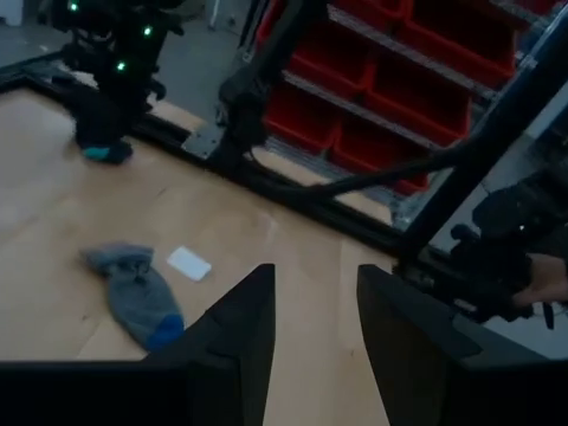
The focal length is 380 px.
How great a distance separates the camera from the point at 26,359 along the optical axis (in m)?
0.323

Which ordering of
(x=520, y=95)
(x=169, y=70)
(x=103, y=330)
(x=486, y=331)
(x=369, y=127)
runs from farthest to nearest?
(x=169, y=70)
(x=369, y=127)
(x=520, y=95)
(x=103, y=330)
(x=486, y=331)

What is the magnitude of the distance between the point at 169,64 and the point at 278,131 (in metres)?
1.654

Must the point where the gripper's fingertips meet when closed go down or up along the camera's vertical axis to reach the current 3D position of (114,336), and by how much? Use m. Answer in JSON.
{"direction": "down", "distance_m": 0.101}

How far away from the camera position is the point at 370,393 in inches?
17.51

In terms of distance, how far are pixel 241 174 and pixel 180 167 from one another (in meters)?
0.105

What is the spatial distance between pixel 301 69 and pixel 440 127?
2.464ft

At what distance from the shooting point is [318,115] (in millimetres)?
2027

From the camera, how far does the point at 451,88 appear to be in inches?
76.70

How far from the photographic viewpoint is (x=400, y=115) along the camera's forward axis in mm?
1910

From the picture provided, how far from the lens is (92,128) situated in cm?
51.8

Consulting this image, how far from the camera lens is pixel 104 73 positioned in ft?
1.685

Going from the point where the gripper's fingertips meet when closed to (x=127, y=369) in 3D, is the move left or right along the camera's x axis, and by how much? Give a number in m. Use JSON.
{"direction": "left", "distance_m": 0.024}

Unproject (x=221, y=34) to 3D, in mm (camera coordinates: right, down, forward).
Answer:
(-727, -2083, 4476)

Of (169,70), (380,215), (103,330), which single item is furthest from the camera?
(169,70)

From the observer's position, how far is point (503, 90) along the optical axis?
5.980ft

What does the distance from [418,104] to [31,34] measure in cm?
257.4

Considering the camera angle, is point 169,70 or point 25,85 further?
point 169,70

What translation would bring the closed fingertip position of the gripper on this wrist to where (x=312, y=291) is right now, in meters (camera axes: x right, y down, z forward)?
(0.031, 0.091, 0.431)

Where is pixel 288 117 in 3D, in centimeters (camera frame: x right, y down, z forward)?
(2.2, -50.2, 202.7)

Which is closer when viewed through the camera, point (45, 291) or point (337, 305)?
point (45, 291)

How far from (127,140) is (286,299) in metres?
0.378

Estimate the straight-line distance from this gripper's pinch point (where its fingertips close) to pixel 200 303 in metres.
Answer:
0.361

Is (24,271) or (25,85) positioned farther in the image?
(25,85)

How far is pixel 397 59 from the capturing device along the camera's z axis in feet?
6.261

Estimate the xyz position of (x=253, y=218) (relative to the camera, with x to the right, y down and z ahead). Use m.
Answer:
(-0.049, 0.009, 0.617)

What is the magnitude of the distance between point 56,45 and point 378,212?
9.089ft
